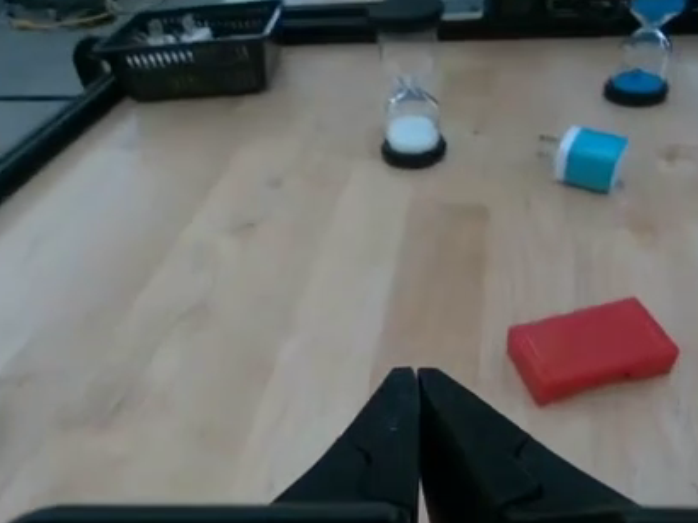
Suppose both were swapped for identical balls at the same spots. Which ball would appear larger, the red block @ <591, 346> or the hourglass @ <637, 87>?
the red block

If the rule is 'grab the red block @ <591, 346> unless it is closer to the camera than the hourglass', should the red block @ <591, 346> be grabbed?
no

